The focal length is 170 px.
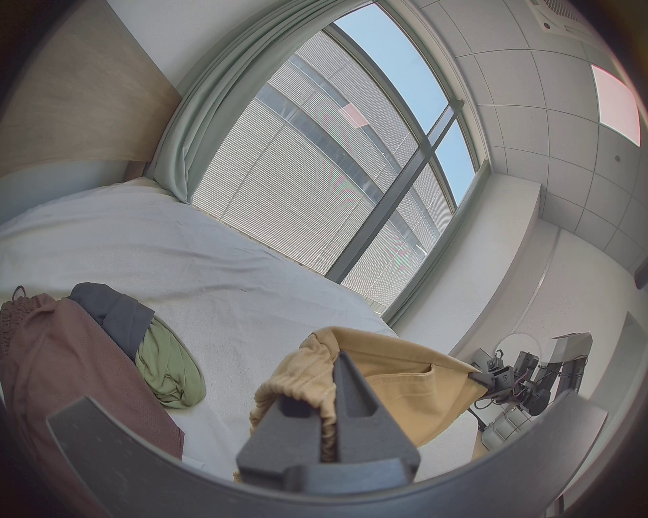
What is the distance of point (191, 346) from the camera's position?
262mm

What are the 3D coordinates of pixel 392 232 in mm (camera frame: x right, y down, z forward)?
(684, -263, 1651)

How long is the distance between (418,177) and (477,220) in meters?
1.058

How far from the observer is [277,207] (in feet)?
3.881

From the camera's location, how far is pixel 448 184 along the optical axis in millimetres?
1720

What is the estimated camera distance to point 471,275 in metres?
1.604

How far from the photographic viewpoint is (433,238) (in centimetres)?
199.8

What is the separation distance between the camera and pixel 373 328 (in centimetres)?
104.8

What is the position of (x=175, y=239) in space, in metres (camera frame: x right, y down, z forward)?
(-0.505, -0.065, 0.483)

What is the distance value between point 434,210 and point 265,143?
6.255 ft

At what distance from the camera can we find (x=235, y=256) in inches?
28.31

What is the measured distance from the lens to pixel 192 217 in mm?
720

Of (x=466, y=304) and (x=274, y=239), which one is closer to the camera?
(x=274, y=239)

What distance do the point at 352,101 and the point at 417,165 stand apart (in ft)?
2.696

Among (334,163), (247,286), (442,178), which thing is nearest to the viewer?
(247,286)

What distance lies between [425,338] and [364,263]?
1.142 m

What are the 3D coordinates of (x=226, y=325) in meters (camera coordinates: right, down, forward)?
(-0.233, 0.161, 0.373)

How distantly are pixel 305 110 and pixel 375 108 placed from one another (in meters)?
0.638

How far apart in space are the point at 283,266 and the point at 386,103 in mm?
1611

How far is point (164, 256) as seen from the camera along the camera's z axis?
1.259 ft

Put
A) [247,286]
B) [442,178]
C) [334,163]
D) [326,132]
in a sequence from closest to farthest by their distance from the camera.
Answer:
1. [247,286]
2. [326,132]
3. [334,163]
4. [442,178]

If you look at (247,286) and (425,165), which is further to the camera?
(425,165)

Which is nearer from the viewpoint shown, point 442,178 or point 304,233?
point 304,233
